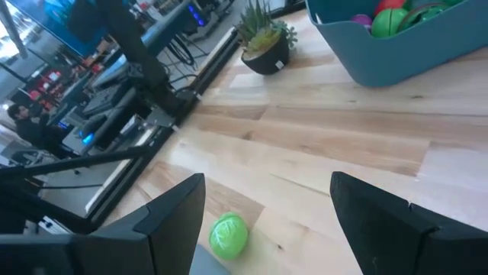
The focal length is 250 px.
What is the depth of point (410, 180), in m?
0.24
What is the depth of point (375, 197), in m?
0.08
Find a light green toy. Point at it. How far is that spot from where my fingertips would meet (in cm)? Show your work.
Where the fingertips would meet: at (268, 181), depth ≈ 10.9 cm
Light green toy: at (227, 237), depth ≈ 28.0 cm
Forward = object depth − fingertip depth = 28.0 − 10.9 = 17.1 cm
Right of the fingertips ≈ -3.0 cm
Down from the fingertips ≈ 9.4 cm
Total distance = √(forward² + right² + down²) = √(17.1² + (-3.0)² + 9.4²) = 19.7 cm
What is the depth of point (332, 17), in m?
0.39
